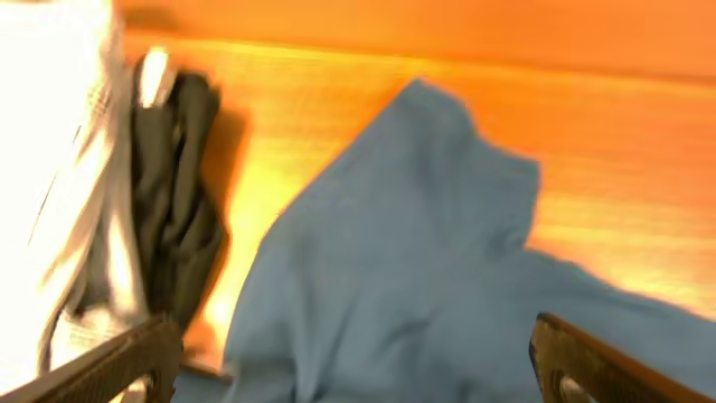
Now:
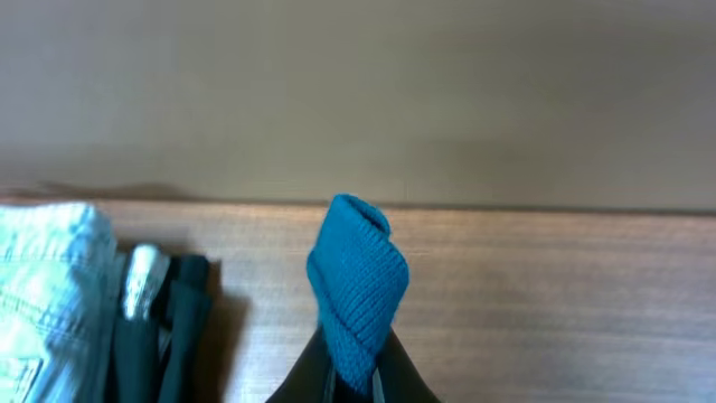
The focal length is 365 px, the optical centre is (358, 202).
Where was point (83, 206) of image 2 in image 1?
[98, 0]
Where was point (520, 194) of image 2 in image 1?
[483, 36]
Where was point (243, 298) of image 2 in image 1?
[243, 111]
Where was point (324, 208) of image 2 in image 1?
[314, 47]
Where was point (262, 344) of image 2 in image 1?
[264, 148]
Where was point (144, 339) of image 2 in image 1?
[163, 125]
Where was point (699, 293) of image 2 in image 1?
[606, 125]
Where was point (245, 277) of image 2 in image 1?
[244, 99]
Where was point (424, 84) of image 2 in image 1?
out of view
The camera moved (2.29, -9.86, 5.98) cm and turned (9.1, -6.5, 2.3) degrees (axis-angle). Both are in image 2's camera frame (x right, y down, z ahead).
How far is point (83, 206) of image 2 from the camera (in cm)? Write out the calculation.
Match in image 1: (98, 0)
Lens distortion: small
With the camera's turn undone = (98, 0) rotated by (-9.1, 6.5, -2.3) degrees = (164, 89)
Shift in y = 89 - 206 = -117 px
Pixels from centre = 89 - 202 = -113 px
Depth = (focal length × move down - pixels from centre × move ahead) / shift = (365 × (-9.86) - (-113) × 5.98) / (-117) = (-3598.9 - (-675.74)) / (-117) = -2923.16 / (-117) = 25.0 cm
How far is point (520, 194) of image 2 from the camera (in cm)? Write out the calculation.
Match in image 1: (483, 36)
Lens distortion: small
With the camera's turn undone = (483, 36) rotated by (-9.1, 6.5, -2.3) degrees = (517, 91)
Shift in y = 91 - 194 = -103 px
Pixels from centre = 91 - 202 = -111 px
Depth = (focal length × move down - pixels from centre × move ahead) / shift = (365 × (-9.86) - (-111) × 5.98) / (-103) = (-3598.9 - (-663.78)) / (-103) = -2935.12 / (-103) = 28.5 cm
